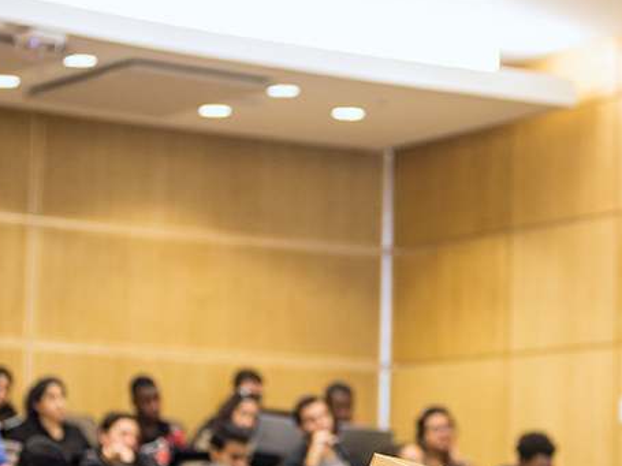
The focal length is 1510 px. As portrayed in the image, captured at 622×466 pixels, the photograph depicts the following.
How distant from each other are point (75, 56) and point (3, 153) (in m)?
1.85

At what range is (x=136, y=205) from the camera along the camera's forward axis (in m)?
10.9

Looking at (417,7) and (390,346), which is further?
(390,346)

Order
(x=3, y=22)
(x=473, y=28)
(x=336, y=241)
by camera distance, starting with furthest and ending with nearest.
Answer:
(x=336, y=241)
(x=473, y=28)
(x=3, y=22)

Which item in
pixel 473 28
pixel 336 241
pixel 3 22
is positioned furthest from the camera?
pixel 336 241

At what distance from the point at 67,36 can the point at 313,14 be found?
1586 millimetres

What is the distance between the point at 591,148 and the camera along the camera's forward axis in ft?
31.4

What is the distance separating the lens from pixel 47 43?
8.35 meters

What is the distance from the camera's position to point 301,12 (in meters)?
9.06

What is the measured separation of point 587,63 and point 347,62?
1.69 m

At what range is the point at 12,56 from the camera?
8.72 meters

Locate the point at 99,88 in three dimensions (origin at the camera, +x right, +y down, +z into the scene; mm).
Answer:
(-1303, -893, 9455)

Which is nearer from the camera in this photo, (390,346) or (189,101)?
(189,101)

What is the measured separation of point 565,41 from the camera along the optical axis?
31.6ft

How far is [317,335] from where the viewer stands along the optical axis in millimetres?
11341

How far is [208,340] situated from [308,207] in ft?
4.24

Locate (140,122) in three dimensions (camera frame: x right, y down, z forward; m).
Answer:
(-1.21, -0.78, 10.83)

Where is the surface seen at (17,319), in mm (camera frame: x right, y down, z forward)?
(-1977, 582, 10349)

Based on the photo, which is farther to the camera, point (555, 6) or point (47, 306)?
point (47, 306)

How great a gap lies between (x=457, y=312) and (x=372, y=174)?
1.46 m

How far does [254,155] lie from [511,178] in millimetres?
2051

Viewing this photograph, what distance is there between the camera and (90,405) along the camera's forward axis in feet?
34.3

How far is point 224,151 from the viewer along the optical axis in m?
11.2
